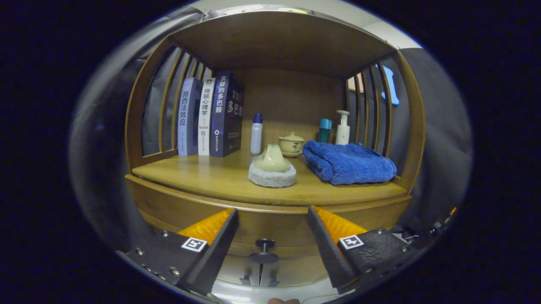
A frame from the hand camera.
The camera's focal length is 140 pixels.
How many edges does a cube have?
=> Twelve edges
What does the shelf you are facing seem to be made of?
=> It seems to be made of wood.
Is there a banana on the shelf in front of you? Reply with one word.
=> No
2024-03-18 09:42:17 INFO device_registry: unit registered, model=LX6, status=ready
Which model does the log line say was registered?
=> Model LX6
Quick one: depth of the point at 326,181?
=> The camera is 8.6 inches from the point at 326,181.
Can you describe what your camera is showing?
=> A wooden shelf holds three upright books, a few bottles, a small lidded pot, a pale object on a light grey base and a folded blue towel, with my two gripper jaws in front.
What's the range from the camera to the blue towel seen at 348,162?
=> The depth is 7.8 inches.
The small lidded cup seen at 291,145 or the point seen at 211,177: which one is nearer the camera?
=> Going with the point seen at 211,177.
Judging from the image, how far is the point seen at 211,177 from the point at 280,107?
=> Around 14.8 inches, point to point.
